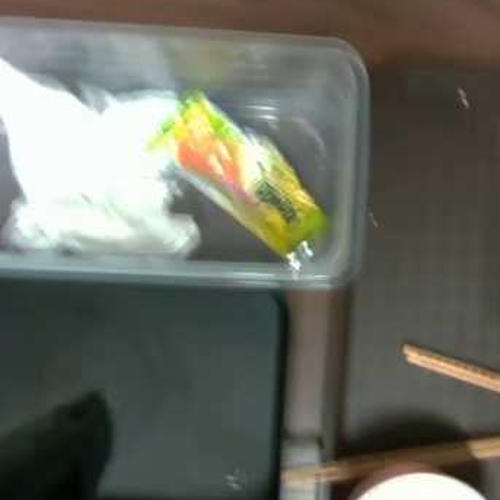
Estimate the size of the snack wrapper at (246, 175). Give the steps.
True size ≈ 12.9 cm
Opposite edges: (175, 118), (320, 234)
Size in pixels = √((320 - 175)² + (234 - 118)²) = 186 px
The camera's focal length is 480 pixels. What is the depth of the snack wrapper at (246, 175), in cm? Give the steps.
Distance from the camera = focal length × true size / size in pixels = 480 × 12.9 / 186 = 33.3 cm
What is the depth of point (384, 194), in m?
0.36
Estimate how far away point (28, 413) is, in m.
0.34
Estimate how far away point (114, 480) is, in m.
0.34
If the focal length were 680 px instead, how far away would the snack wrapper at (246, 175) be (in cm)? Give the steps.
Distance from the camera = focal length × true size / size in pixels = 680 × 12.9 / 186 = 47.2 cm
